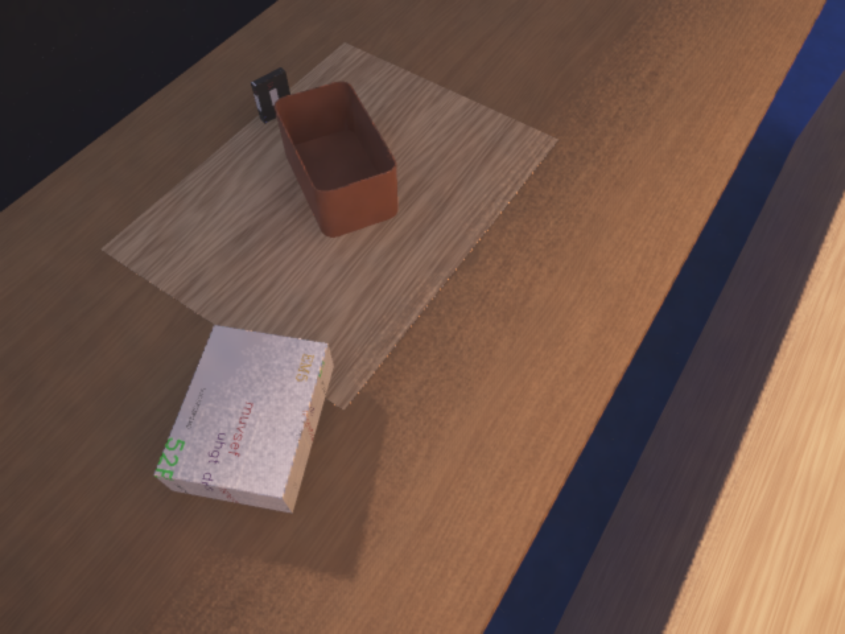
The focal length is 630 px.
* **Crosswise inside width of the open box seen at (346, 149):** 8.6 cm
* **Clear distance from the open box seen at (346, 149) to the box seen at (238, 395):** 15.0 cm
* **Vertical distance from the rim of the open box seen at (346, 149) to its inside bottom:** 6.9 cm
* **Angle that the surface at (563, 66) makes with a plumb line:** 90 degrees
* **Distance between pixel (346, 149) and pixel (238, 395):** 34.4 cm
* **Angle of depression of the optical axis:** 59 degrees
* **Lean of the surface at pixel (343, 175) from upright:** 90 degrees
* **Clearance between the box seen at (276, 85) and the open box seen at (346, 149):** 5.2 cm
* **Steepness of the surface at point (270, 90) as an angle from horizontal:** 90 degrees
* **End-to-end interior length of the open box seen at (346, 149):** 14.7 cm
